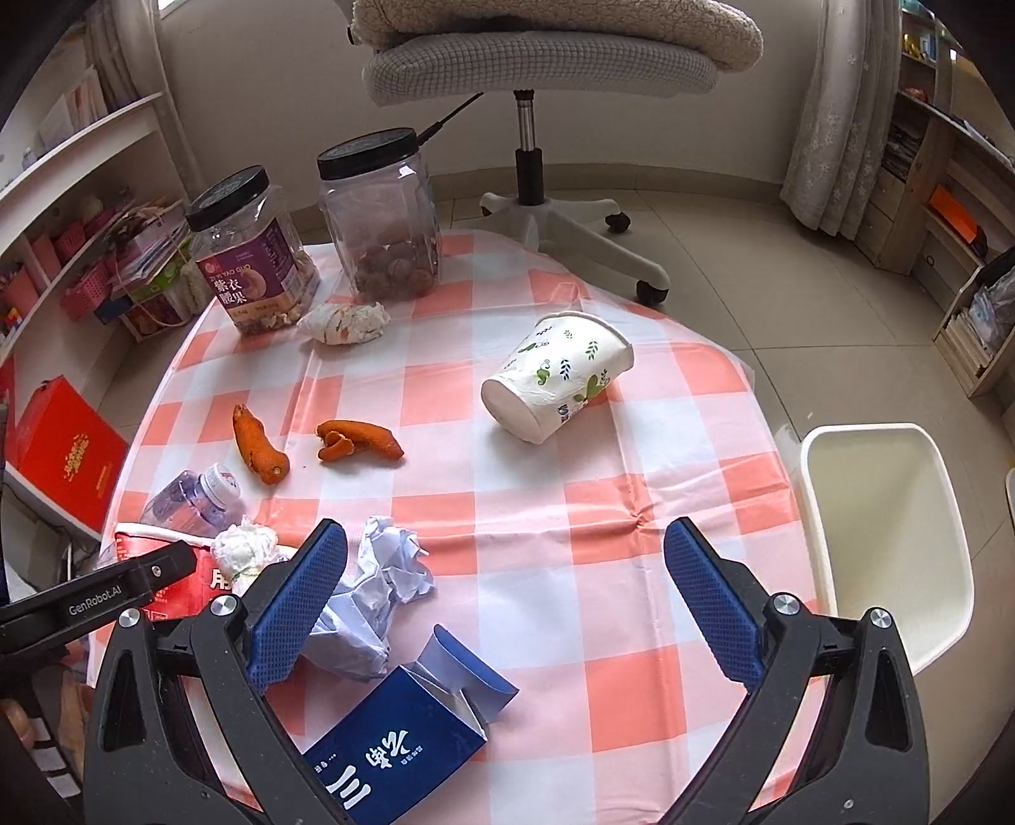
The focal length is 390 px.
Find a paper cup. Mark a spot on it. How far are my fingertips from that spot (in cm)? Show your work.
Where the fingertips would meet: pixel (511, 523), depth ≈ 12.9 cm
Paper cup: pixel (572, 353), depth ≈ 23.5 cm
Ahead = object depth − fingertip depth = 23.5 − 12.9 = 10.6 cm
Right of the fingertips ≈ 3.8 cm
Down from the fingertips ≈ -7.4 cm
Distance = √(ahead² + right² + down²) = √(10.6² + 3.8² + (-7.4)²) = 13.5 cm
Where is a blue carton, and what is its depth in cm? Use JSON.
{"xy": [424, 720], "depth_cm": 13.4}
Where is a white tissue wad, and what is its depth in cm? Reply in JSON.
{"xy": [347, 643], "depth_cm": 12.9}
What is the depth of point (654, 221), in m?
0.952
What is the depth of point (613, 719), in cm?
15.7
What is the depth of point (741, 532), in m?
0.210
